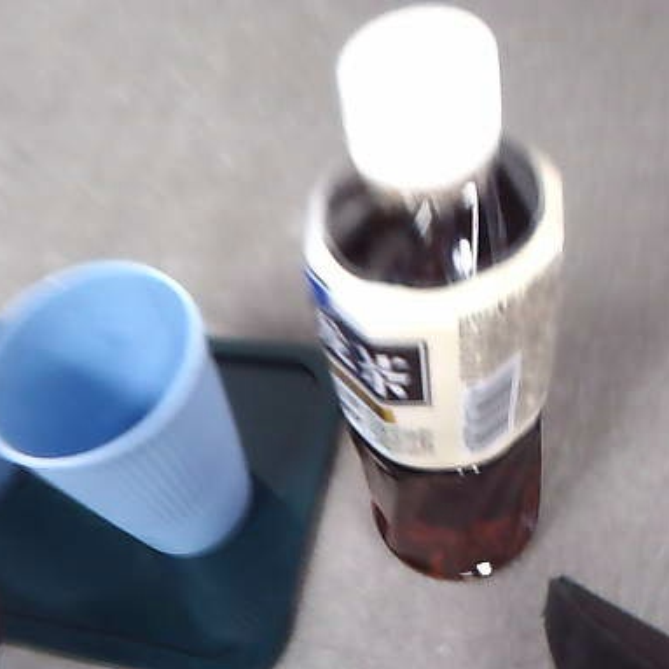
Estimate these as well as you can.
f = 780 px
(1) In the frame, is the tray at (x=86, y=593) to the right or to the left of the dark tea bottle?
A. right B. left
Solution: B.
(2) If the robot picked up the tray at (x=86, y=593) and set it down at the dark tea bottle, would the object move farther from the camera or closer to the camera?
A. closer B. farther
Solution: A.
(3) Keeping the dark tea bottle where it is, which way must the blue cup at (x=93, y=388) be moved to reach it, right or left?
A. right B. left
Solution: A.
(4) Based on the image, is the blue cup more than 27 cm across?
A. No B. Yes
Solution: A.
